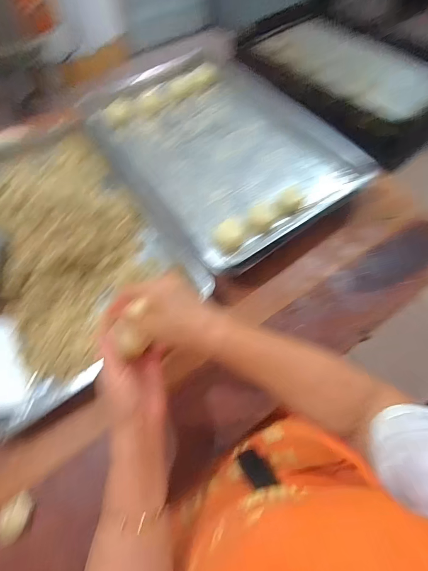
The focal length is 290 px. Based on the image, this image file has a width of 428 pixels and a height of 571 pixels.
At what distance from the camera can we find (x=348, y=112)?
0.76m

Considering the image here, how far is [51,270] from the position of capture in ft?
1.65

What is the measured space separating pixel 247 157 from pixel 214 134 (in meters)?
0.11

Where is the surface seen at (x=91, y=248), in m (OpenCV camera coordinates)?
(-0.225, -0.068, 0.537)

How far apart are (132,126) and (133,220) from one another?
28.4 cm

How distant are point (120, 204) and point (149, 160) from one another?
0.12 m

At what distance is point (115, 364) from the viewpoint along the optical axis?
31.8 centimetres

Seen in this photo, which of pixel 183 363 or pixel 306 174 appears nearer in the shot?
pixel 183 363

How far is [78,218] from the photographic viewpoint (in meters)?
0.51

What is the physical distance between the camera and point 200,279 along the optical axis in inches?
19.41

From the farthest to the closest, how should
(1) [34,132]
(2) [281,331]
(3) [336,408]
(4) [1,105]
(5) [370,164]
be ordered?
(4) [1,105] → (1) [34,132] → (5) [370,164] → (2) [281,331] → (3) [336,408]

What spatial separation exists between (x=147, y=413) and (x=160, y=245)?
0.33 metres

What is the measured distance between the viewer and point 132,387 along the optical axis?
1.045 feet

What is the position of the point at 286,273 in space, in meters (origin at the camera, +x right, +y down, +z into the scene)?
(0.140, -0.024, 0.564)

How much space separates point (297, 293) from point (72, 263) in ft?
1.34

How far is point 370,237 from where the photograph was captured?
643 millimetres

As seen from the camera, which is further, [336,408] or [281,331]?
[281,331]

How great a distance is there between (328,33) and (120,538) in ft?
4.66

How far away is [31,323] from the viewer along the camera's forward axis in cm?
49.8

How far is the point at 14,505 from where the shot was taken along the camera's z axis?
381mm

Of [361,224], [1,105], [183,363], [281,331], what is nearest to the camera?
[183,363]

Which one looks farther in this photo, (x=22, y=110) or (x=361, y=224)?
(x=22, y=110)

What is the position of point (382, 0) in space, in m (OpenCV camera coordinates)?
(0.919, -1.559, 1.601)
